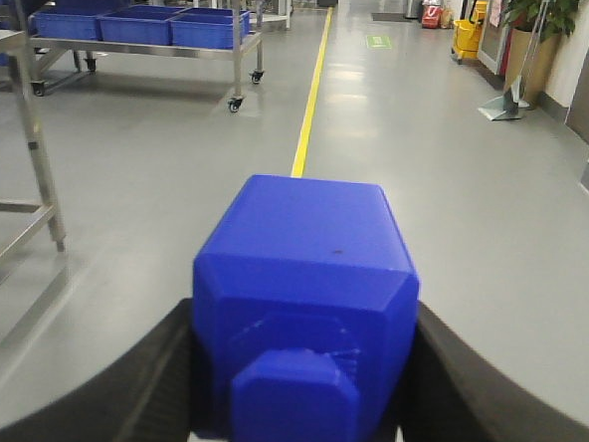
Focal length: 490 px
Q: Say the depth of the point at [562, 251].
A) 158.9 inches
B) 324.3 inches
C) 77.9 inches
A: C
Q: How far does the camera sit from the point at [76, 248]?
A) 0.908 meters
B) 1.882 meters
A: B
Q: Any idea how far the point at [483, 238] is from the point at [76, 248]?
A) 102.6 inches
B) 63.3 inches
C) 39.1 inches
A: B
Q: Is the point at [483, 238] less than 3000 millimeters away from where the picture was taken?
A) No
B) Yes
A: B
